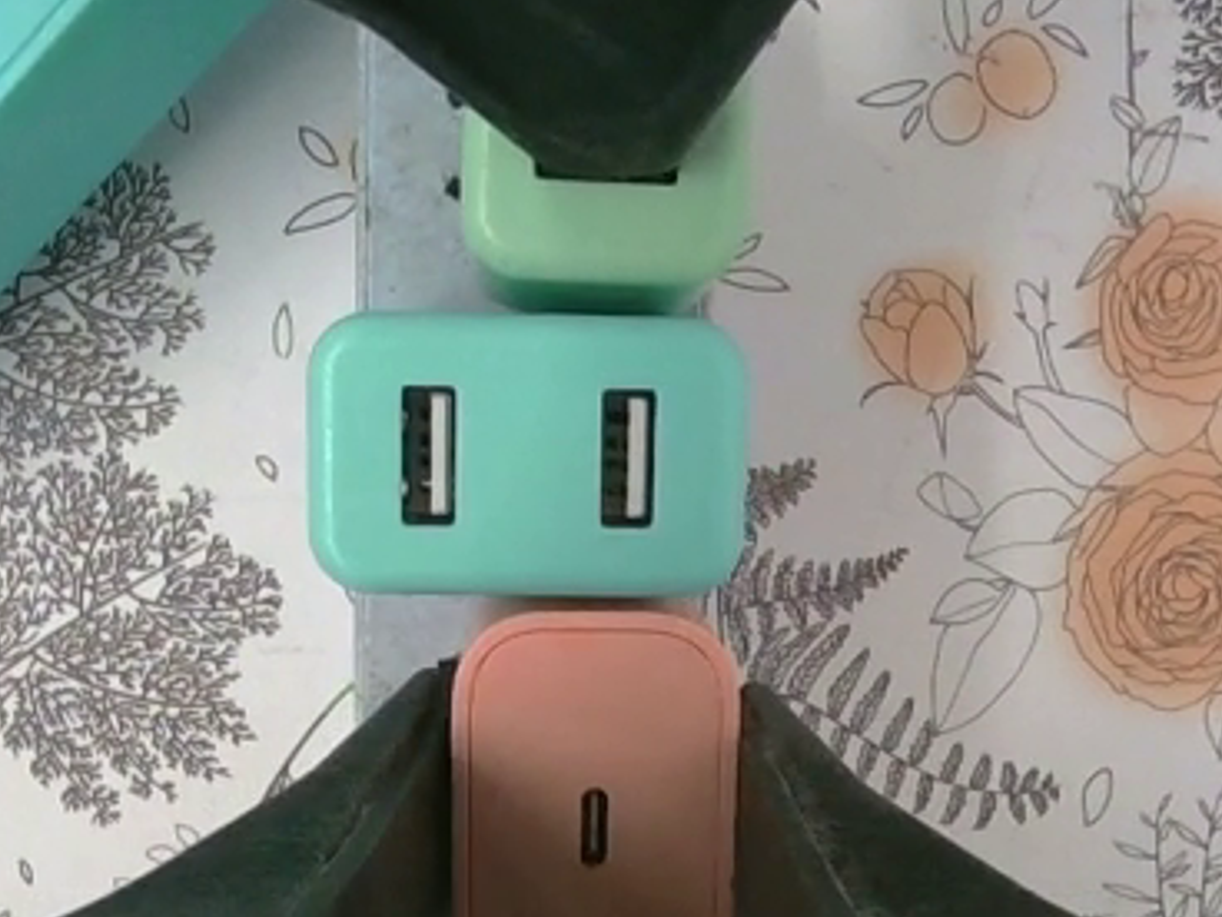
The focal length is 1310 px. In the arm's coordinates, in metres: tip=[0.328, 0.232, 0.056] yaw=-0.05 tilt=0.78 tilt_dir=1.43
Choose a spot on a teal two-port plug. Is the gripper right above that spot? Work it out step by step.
Teal two-port plug: pixel (542, 453)
Spot straight below the gripper: (589, 707)
Gap right in the picture ≈ -0.005 m
Gap up in the picture ≈ 0.030 m
Picture right, in the arm's axes = (cos(yaw), sin(yaw)) = (cos(-0.05), sin(-0.05)) = (0.999, -0.050)
Picture up, in the arm's axes = (-sin(yaw), cos(yaw)) = (0.050, 0.999)
Move = gap right × picture right + gap up × picture up = -0.005 × (0.999, -0.050) + 0.030 × (0.050, 0.999) = (-0.003, 0.030) m
Goal = tip + move = (0.328, 0.232) + (-0.003, 0.030) = (0.325, 0.262) m
Distance to move = √((-0.003)² + 0.030²) = 0.030 m
Lined up (within 0.02 m)? 0.030 ≥ 0.02, so no
